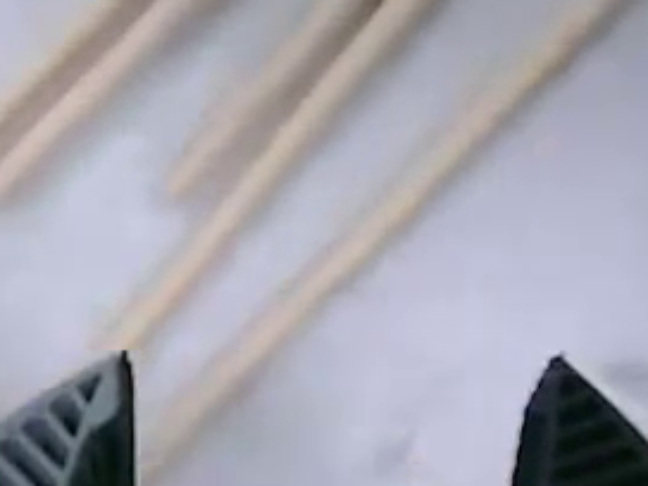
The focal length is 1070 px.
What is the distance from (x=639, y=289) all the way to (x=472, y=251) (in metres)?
0.028

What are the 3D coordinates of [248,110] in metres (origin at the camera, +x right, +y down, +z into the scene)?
(-0.012, -0.021, 0.169)

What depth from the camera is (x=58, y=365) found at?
18.5cm

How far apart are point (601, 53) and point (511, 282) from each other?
39 mm

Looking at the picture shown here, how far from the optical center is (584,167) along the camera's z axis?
17.5 cm

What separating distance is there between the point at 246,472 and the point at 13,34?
8.8 centimetres

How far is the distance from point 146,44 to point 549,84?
62mm

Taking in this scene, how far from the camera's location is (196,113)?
0.554ft

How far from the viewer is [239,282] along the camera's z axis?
180mm

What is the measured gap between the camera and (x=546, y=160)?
0.175m

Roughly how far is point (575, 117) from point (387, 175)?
0.098ft

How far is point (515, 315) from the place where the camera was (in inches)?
7.27

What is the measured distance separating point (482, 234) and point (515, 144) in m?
0.016

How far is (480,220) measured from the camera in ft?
0.583

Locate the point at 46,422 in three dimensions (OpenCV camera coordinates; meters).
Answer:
(-0.030, 0.019, 0.114)

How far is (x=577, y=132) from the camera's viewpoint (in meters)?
0.173

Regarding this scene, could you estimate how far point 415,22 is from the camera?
165mm

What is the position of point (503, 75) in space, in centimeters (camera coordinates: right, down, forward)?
(2.7, -2.6, 16.9)
